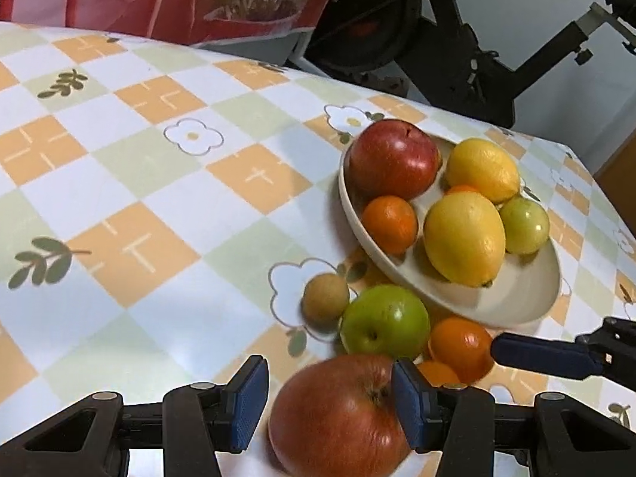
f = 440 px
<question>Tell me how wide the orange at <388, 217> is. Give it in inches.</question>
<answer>1.5</answer>
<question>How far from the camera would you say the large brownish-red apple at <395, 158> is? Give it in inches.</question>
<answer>10.9</answer>
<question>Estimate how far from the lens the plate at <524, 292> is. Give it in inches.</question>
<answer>12.5</answer>
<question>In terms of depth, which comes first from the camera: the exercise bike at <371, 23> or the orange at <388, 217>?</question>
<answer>orange</answer>
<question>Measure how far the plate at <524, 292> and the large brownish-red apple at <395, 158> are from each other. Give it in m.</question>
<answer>0.147</answer>
